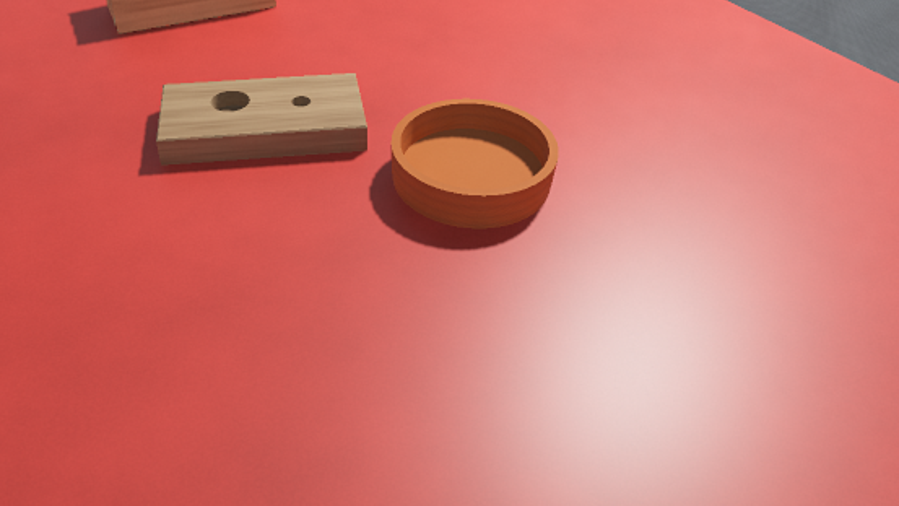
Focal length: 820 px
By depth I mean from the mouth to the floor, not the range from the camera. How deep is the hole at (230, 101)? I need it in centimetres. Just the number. 0.6
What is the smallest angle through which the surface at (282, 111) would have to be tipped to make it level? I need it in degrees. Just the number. 1
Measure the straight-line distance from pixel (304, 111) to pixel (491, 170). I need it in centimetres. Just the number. 6.6
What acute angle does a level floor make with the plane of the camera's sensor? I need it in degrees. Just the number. 48
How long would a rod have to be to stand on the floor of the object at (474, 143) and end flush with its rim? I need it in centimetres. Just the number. 1.0
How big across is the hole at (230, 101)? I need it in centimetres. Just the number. 1.3
